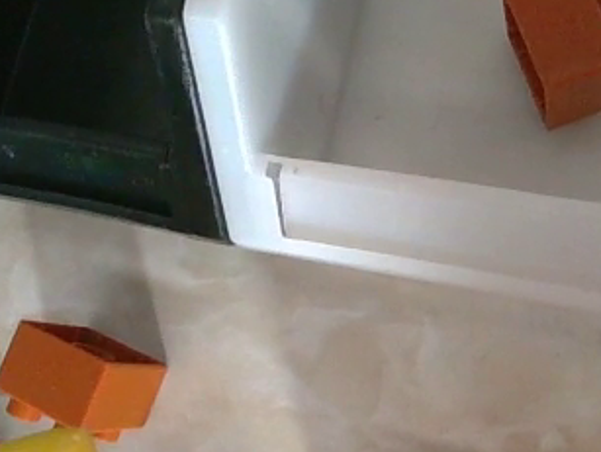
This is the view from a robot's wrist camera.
Is the point at (433, 143) farther from the camera than the point at (560, 30), or is it the other way around?
Farther: the point at (433, 143)

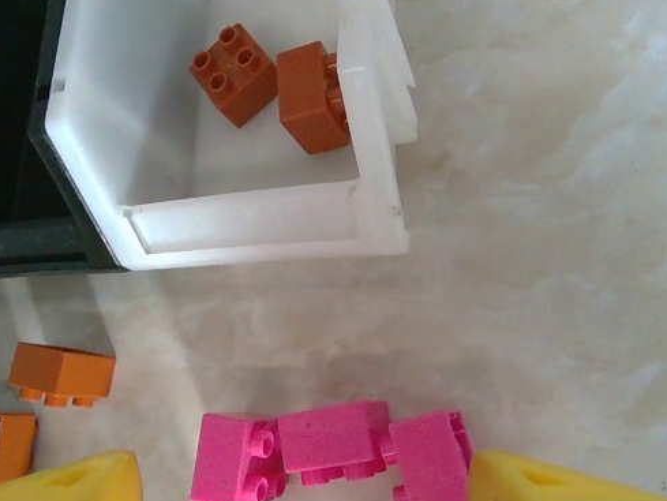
Is the point at (325, 362) farther from the camera than the point at (231, 467), or is it the other way around?
Farther: the point at (325, 362)

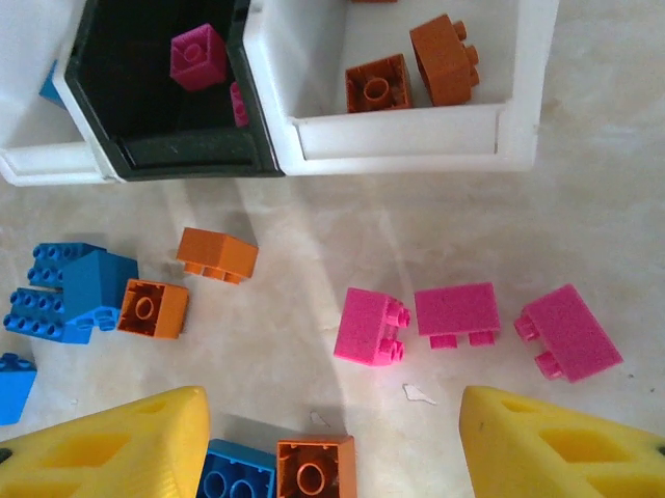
Is the point at (645, 462) farther from the camera than the point at (541, 139), or is it the other way around?
Farther: the point at (541, 139)

